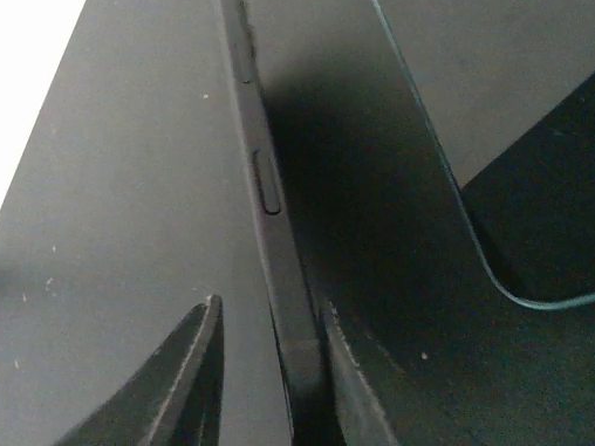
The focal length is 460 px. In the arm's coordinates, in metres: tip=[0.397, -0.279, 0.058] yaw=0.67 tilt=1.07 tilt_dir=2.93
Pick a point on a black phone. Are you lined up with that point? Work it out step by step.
Black phone: pixel (257, 178)
Spot straight below the gripper: (393, 323)
Offset right in the picture ≈ 0.002 m
Offset up in the picture ≈ 0.030 m
Picture right, in the arm's axes = (cos(yaw), sin(yaw)) = (cos(0.67), sin(0.67)) = (0.784, 0.621)
Picture up, in the arm's axes = (-sin(yaw), cos(yaw)) = (-0.621, 0.784)
Move = offset right × picture right + offset up × picture up = 0.002 × (0.784, 0.621) + 0.030 × (-0.621, 0.784) = (-0.017, 0.025) m
Target = tip + move = (0.397, -0.279) + (-0.017, 0.025) = (0.380, -0.254) m
Distance to move = √((-0.017)² + 0.025²) = 0.030 m
Lined up (within 0.02 m)? 0.030 ≥ 0.02, so no
